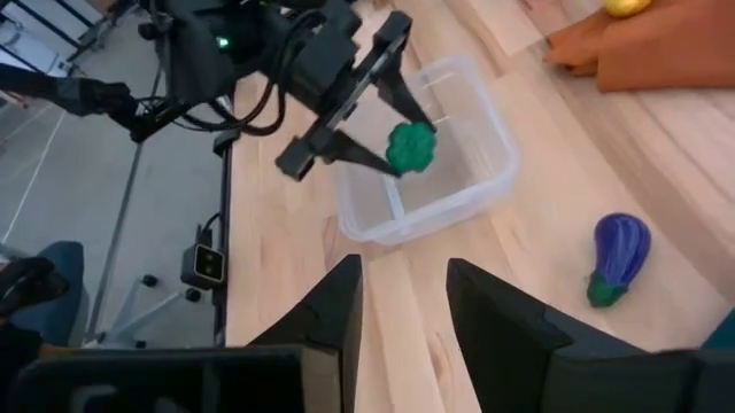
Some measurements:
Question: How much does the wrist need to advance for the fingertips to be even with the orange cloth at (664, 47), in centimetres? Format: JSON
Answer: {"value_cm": 25.2}

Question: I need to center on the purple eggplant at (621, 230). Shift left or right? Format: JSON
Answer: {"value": "right"}

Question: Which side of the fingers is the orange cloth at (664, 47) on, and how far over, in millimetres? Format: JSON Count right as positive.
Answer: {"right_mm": 246}

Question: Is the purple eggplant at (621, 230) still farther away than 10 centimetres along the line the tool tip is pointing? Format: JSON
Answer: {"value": true}

